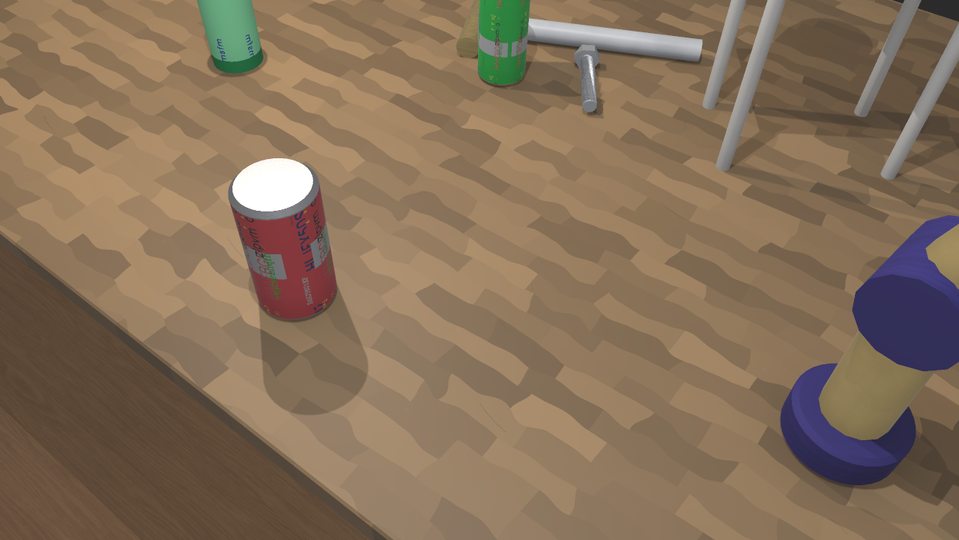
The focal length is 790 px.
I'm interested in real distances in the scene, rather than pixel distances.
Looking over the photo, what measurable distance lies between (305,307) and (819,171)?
0.519 m

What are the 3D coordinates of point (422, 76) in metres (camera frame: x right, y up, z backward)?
(-0.063, 0.217, -0.883)

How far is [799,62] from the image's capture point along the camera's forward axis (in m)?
0.916

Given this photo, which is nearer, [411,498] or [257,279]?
[411,498]

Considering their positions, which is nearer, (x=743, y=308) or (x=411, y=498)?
(x=411, y=498)

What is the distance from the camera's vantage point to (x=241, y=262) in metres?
0.689

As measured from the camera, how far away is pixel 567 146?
0.805 metres

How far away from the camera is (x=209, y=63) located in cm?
89.1

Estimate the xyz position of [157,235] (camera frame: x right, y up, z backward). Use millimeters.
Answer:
(-289, 31, -710)

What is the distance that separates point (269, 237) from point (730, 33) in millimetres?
501

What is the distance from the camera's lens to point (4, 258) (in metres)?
1.726

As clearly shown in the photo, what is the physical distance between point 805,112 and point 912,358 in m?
0.463

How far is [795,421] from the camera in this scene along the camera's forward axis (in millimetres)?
561

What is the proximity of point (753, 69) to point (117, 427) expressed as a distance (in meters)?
1.269

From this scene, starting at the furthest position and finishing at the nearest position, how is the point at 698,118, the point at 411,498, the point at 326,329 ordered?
the point at 698,118, the point at 326,329, the point at 411,498

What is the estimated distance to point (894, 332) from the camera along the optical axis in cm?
45.9

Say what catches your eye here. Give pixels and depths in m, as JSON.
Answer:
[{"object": "bolt", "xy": [587, 67], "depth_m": 0.867}]

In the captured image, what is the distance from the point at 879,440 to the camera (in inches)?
21.41
